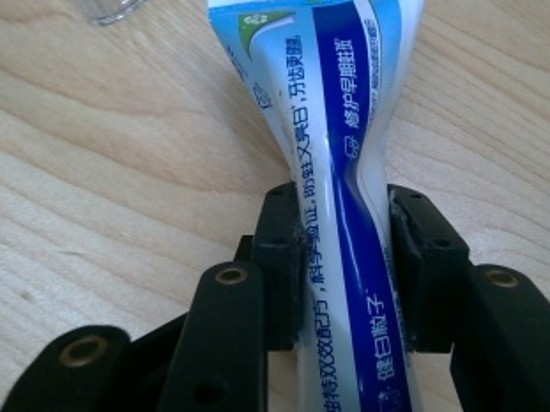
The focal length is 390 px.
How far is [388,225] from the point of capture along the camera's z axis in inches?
3.24

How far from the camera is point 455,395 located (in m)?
0.10

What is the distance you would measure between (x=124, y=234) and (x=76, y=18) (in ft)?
0.24

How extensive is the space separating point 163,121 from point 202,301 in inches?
2.95

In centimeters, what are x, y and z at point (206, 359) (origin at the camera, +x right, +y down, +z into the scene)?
(-0.9, 2.1, 5.3)

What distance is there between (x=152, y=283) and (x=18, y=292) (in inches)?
1.42

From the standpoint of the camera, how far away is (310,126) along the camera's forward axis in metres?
0.08

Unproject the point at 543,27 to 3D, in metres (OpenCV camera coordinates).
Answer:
(0.100, -0.067, 0.132)

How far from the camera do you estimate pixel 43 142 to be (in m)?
0.12

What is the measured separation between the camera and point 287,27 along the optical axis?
0.08 metres

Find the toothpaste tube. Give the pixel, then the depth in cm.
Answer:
[328, 142], 7.6 cm

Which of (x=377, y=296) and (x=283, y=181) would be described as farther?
(x=283, y=181)

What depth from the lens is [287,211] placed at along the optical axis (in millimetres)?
87

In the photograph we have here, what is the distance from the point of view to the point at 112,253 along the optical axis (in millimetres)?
116

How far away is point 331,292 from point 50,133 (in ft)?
0.33

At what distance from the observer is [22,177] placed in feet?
0.39

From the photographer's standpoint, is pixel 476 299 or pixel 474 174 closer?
pixel 476 299
